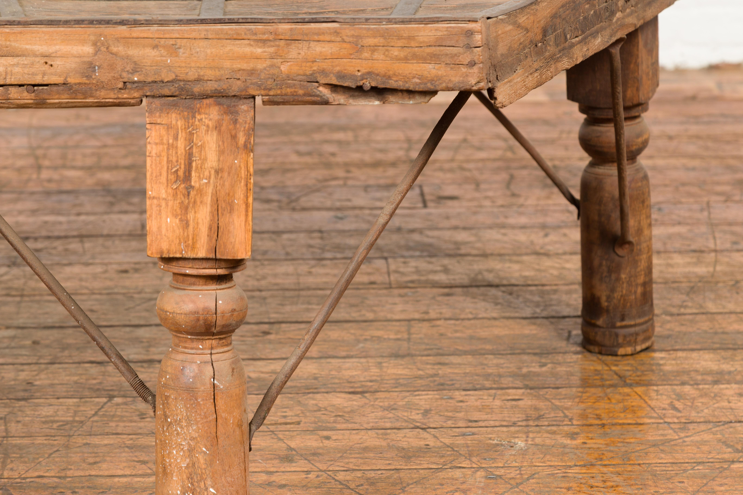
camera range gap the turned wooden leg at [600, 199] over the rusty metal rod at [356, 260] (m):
0.38
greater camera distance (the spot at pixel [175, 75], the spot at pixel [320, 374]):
spot at pixel [320, 374]
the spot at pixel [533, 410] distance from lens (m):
1.45
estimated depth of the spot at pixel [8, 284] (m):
1.86
